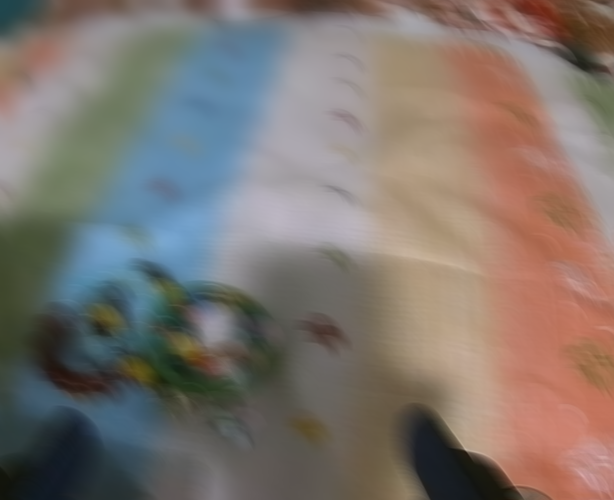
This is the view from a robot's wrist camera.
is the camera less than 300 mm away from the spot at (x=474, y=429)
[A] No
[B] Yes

B

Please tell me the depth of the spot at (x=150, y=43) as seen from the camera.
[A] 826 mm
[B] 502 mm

B

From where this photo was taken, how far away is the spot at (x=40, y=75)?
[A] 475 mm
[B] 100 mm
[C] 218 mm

A

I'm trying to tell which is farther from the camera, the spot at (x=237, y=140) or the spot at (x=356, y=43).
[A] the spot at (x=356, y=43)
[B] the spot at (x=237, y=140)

A

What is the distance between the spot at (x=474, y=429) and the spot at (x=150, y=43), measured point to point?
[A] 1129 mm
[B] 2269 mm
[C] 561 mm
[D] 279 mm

C

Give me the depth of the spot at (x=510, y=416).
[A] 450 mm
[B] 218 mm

B

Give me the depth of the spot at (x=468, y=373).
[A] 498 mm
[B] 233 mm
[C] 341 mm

B

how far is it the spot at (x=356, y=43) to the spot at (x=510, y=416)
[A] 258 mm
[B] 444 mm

B

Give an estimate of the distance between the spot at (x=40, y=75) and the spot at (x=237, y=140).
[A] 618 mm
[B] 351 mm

B

